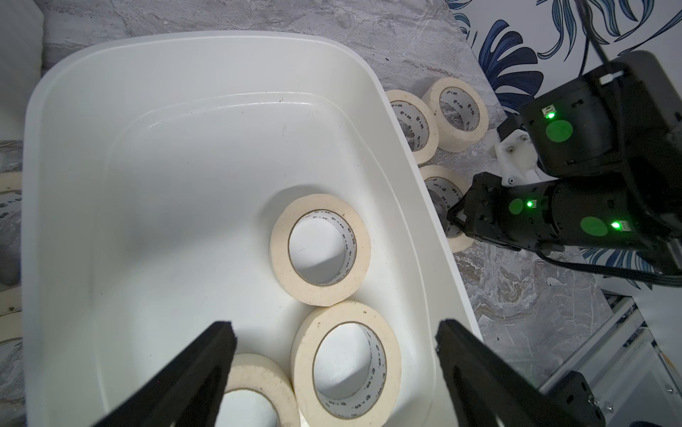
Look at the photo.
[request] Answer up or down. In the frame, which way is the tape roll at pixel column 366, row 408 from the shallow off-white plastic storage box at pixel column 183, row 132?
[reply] down
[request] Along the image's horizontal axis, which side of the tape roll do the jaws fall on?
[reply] left
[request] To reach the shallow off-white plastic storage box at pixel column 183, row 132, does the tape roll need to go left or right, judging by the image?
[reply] left
